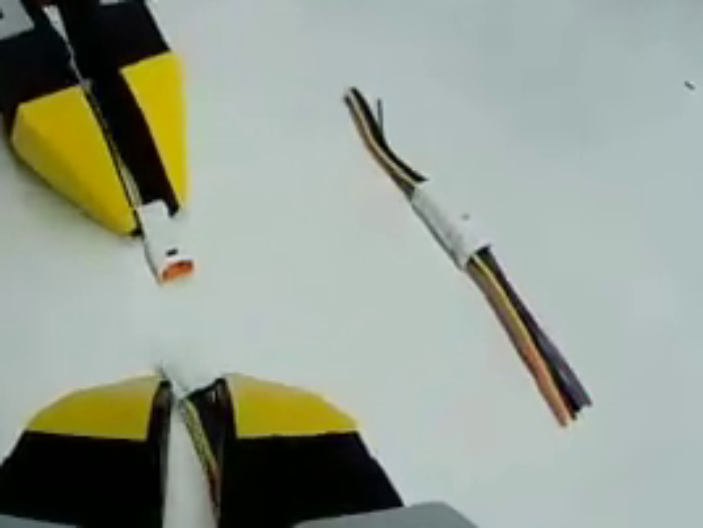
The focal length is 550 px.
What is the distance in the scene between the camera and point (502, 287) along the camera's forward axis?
185 mm

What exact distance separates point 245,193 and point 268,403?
0.095 m

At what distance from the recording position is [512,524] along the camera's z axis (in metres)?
0.137

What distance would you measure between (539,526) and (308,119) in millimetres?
174

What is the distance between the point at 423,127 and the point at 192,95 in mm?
102

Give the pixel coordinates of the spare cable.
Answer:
[468, 248]

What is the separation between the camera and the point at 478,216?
212 mm

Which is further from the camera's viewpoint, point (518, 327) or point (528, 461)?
point (518, 327)

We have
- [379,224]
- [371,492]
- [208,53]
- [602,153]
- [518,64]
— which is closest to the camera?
[371,492]

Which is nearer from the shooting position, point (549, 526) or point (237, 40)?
point (549, 526)

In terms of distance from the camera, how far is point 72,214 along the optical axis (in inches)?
6.22

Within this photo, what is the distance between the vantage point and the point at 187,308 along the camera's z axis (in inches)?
5.94

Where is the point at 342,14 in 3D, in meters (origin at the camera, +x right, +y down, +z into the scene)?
(0.000, -0.142, 0.300)

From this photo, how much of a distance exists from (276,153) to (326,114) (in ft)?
0.124

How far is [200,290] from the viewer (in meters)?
0.156

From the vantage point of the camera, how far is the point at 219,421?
123mm

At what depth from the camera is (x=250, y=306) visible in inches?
6.23

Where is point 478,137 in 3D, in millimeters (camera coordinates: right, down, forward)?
(61, -54, 249)
